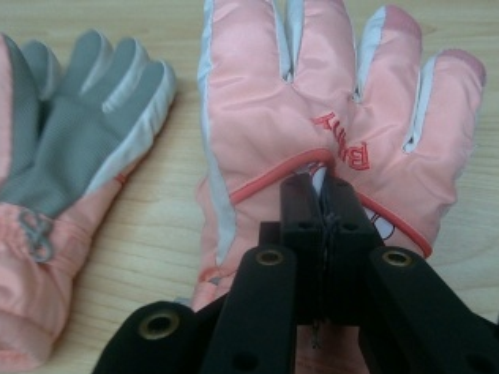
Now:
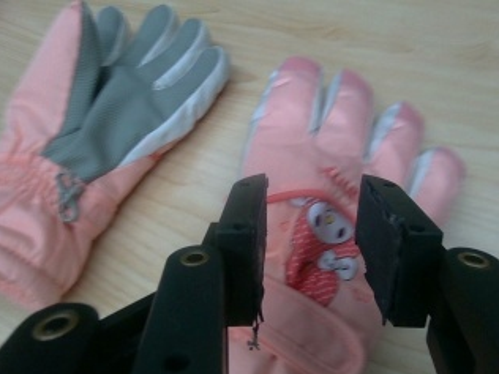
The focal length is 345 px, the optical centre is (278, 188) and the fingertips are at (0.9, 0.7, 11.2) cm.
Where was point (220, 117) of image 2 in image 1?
[177, 128]
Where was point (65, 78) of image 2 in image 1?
[3, 115]
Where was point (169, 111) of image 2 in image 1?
[125, 129]
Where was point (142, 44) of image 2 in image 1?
[78, 72]
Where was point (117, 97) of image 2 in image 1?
[66, 125]
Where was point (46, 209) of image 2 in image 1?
[15, 253]
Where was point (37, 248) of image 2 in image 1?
[15, 296]
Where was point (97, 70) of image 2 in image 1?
[36, 104]
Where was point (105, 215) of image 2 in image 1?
[81, 248]
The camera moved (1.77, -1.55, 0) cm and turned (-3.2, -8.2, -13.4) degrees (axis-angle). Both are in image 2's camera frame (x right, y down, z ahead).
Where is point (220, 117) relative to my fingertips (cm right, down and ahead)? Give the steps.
In image 1: (177, 128)
Lens distortion: small
With the camera's turn undone = (177, 128) rotated by (3.2, 8.2, 13.4) degrees = (246, 94)
Shift in x = 246 − 220 = 26 px
Pixels from centre = 246 − 278 = -32 px
Depth = (focal length × move right − pixels from centre × move ahead) ÷ shift = (345 × 1.77 − (-32) × 0) ÷ 26 = (610.65 − 0) ÷ 26 = 610.65 ÷ 26 = 23.5 cm
Right of the camera = (x − centre x) × depth ÷ focal length = (220 − 278) × 23.5 ÷ 345 = -4.0 cm
Down from the camera = (y − centre y) × depth ÷ focal length = (117 − 188) × 23.5 ÷ 345 = -4.8 cm
From the fingertips = (right, down, depth) − fingertips = (-4.0, -4.8, 23.5) − (0.9, 0.7, 11.2) = (-4.9, -5.5, 12.3) cm
If I closed now, would that point be between the fingertips? no
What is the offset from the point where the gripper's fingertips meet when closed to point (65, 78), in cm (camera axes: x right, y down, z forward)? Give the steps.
In image 1: (3, 115)
Lens distortion: small
With the camera's turn undone = (3, 115) rotated by (3.2, 8.2, 13.4) degrees = (95, 50)
Shift in x = 95 − 65 = 30 px
Pixels from centre = 95 − 278 = -183 px
Depth = (focal length × move right − pixels from centre × move ahead) ÷ shift = (345 × 1.77 − (-183) × 0) ÷ 30 = (610.65 − 0) ÷ 30 = 610.65 ÷ 30 = 20.4 cm
Right of the camera ≈ -12.8 cm
Down from the camera ≈ -6.6 cm
From the fingertips = (right, down, depth) − fingertips = (-12.8, -6.6, 20.4) − (0.9, 0.7, 11.2) = (-13.7, -7.3, 9.2) cm
If I closed now, would that point be between the fingertips? no
